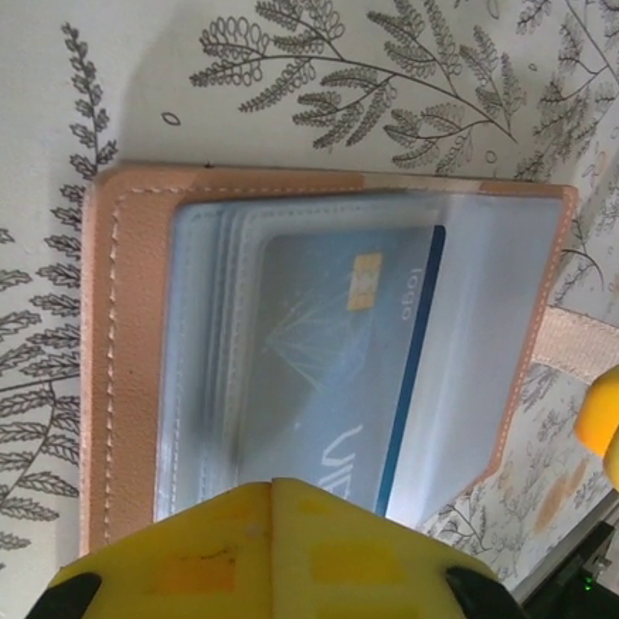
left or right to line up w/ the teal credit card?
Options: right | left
right
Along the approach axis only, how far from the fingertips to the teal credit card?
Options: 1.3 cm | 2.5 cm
2.5 cm
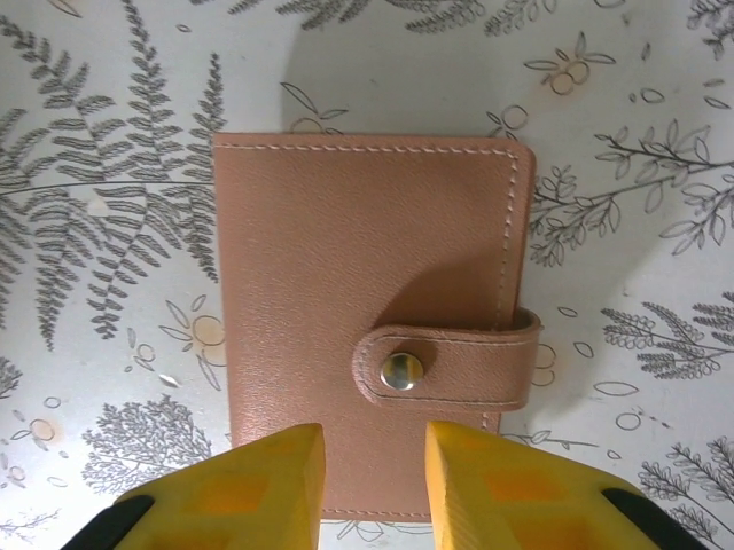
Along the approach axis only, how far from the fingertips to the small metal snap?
1.5 cm
